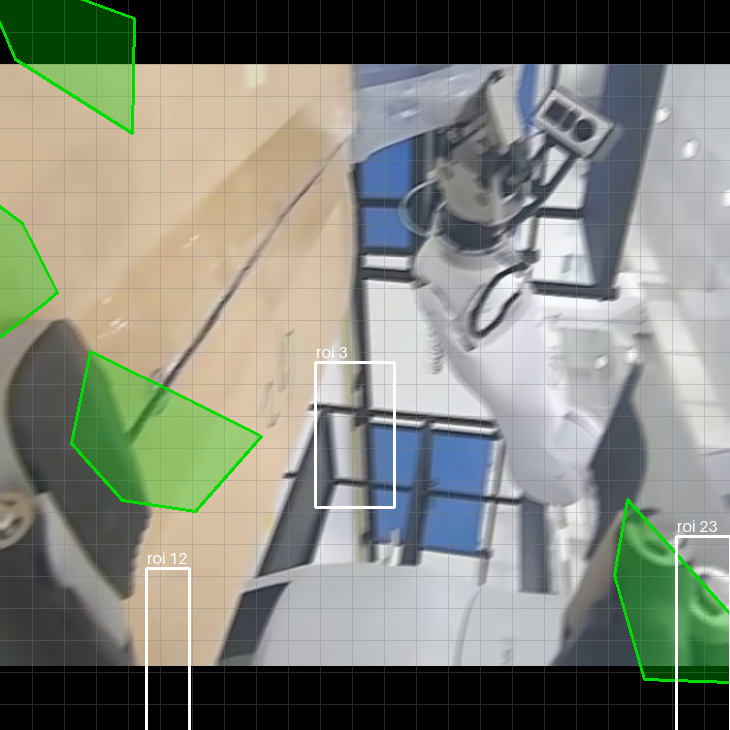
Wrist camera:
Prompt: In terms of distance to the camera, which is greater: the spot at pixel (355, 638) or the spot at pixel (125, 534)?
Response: spot at pixel (355, 638)

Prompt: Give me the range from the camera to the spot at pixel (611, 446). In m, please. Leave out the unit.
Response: 0.115

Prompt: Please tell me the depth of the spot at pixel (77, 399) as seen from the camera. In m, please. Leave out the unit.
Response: 0.091

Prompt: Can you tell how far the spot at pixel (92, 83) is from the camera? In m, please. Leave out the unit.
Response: 0.109

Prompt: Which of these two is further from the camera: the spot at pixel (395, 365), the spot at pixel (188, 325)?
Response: spot at pixel (395, 365)

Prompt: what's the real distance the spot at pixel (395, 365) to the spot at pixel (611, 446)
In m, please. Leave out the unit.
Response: 3.647

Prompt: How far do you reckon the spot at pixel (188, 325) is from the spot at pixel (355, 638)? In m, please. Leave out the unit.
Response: 0.447

